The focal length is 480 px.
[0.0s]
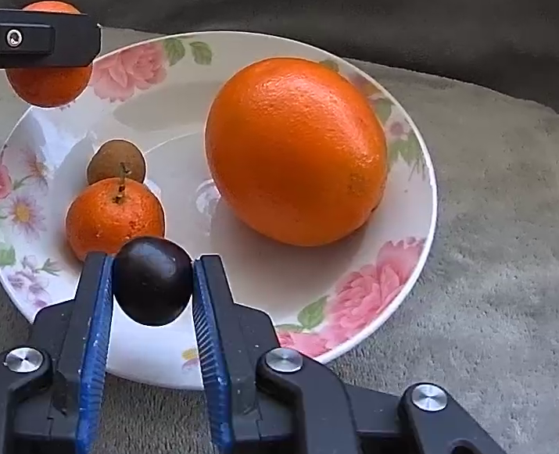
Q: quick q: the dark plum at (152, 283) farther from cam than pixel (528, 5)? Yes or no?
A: no
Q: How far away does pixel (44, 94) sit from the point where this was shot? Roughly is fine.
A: About 0.15 metres from the camera.
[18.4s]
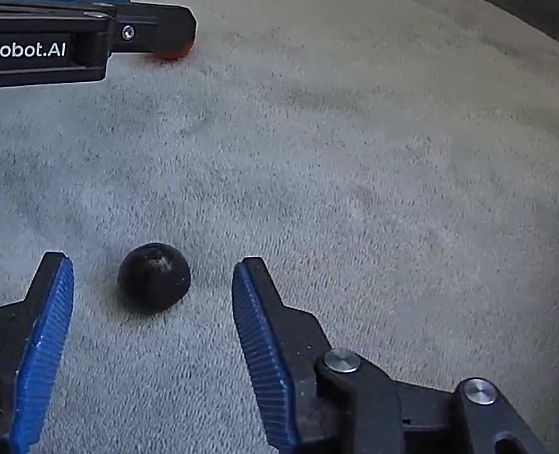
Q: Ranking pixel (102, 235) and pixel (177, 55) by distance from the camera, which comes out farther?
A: That's pixel (177, 55).
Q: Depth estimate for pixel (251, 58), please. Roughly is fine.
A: Pixel (251, 58) sits about 0.21 metres away.
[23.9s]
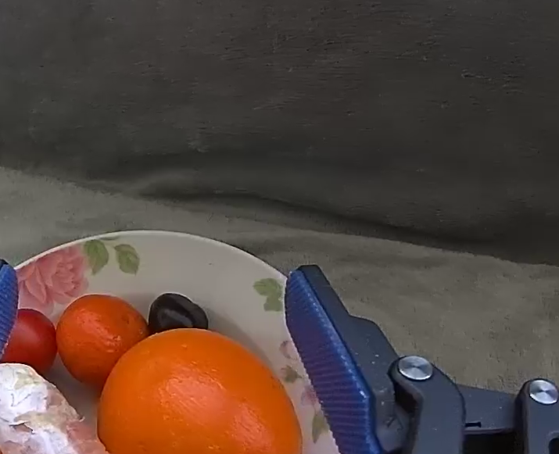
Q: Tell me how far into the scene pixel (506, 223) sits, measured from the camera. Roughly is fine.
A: 0.23 metres.
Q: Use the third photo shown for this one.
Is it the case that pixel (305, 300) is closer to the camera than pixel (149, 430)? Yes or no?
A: yes
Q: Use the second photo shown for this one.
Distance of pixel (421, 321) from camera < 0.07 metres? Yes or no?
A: no
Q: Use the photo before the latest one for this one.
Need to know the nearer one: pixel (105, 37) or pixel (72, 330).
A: Pixel (105, 37) is the nearer one.
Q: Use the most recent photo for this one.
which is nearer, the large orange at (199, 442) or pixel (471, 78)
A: The large orange at (199, 442) is nearer.
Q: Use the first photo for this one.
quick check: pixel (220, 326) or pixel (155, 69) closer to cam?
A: Pretty sure it's pixel (220, 326).
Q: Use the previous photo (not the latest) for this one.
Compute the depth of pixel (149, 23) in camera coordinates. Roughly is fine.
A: I'd say 0.16 metres.
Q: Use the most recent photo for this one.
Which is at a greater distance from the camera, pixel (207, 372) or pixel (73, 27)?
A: Pixel (73, 27), I'd say.
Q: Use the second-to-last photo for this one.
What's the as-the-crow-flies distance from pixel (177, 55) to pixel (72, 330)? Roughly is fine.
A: Around 0.14 metres.
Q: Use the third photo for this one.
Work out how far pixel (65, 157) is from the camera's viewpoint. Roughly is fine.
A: That's 0.29 metres.
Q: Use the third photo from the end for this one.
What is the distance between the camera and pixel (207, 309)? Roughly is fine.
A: That's 0.10 metres.
